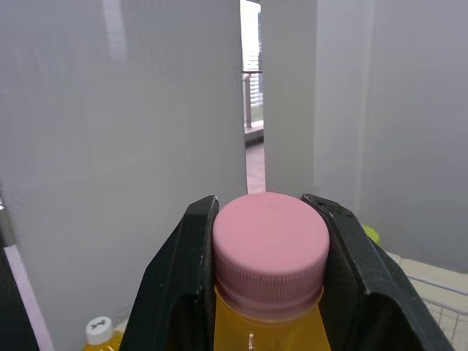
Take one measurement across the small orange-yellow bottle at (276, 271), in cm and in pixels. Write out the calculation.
True span ~ 2.7 cm
Edge pixels: (215, 272), (323, 271)
Apparent span = sqrt((323 - 215)**2 + (272 - 271)**2) = 108 px
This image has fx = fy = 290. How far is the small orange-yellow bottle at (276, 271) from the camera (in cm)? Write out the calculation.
Depth = focal length * true span / apparent span = 290 * 2.7 / 108 = 7.2 cm
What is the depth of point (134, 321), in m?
0.056
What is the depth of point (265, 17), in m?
0.839
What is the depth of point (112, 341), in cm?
35.0
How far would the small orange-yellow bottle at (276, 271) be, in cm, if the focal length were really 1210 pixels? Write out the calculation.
Depth = focal length * true span / apparent span = 1210 * 2.7 / 108 = 30.2 cm
